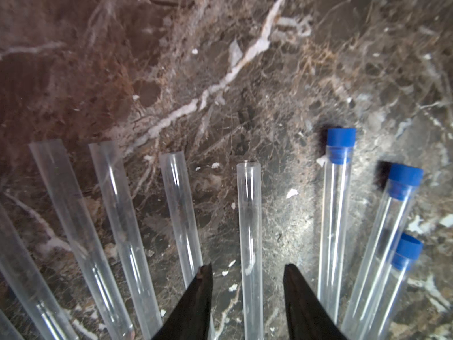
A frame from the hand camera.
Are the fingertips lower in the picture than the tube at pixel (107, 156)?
yes
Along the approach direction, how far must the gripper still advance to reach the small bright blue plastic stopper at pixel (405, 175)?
3.6 centimetres
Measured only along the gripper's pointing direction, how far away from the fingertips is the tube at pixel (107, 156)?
5.2 centimetres
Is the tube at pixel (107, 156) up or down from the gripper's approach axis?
up
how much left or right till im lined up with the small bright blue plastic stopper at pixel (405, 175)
right: 9.5 centimetres
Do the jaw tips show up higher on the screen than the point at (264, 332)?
yes
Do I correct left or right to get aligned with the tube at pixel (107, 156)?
left
